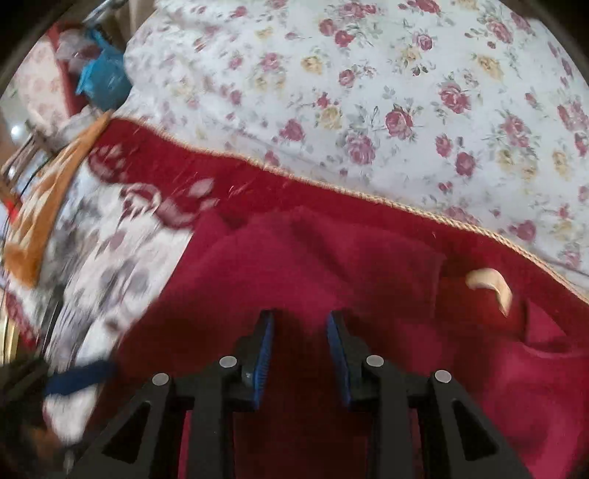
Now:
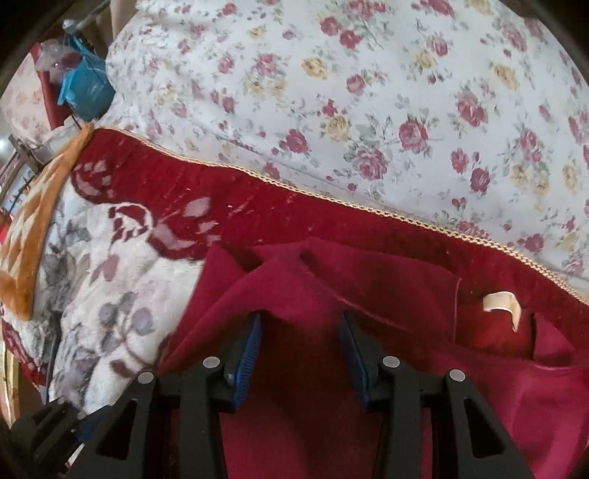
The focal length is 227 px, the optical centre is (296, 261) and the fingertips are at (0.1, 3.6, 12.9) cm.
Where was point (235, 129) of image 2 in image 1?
[241, 120]
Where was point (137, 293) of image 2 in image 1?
[138, 258]
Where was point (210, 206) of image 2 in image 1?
[213, 187]
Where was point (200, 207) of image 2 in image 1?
[204, 188]
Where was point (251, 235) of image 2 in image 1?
[247, 212]
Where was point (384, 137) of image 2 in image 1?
[372, 125]
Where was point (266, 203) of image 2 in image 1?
[264, 186]
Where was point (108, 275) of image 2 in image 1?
[114, 246]
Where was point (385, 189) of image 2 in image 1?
[374, 174]
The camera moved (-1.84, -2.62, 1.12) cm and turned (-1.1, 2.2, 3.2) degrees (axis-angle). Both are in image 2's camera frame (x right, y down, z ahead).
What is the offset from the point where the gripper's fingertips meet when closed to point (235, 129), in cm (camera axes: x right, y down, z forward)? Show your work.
Match in image 1: (241, 120)
Lens distortion: too large to triangulate
Depth by eye: about 22.2 cm
Right of the camera: about -7.0 cm
Down from the camera: about -15.1 cm
From the fingertips = (right, down, depth) - fingertips = (-7.0, -15.1, 22.2) - (0.1, 3.6, 12.9) = (-7.1, -18.7, 9.3) cm
Between the fingers? no
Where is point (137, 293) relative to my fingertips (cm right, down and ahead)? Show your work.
Match in image 1: (138, 258)
Lens distortion: too large to triangulate
Depth by eye: about 16.9 cm
Right of the camera: about -14.6 cm
Down from the camera: about 2.9 cm
From the fingertips = (right, down, depth) - fingertips = (-14.6, 2.9, 16.9) - (0.1, 3.6, 12.9) = (-14.7, -0.7, 4.0) cm
Between the fingers? no
